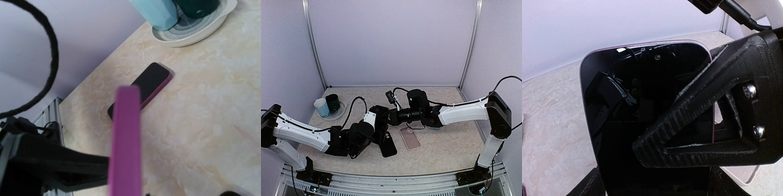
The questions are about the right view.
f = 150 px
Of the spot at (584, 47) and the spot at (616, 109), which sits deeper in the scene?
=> The spot at (584, 47) is more distant.
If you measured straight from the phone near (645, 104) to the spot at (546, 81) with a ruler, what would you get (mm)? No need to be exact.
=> 513mm or so.
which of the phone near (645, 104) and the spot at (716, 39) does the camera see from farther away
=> The farther one is the spot at (716, 39).
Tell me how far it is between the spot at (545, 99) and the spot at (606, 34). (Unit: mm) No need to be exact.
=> Somewhere around 317mm.
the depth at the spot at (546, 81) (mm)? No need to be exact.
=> About 439mm.
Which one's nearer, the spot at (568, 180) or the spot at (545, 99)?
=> the spot at (568, 180)
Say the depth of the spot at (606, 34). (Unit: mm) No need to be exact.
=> It's roughly 530mm from the lens.
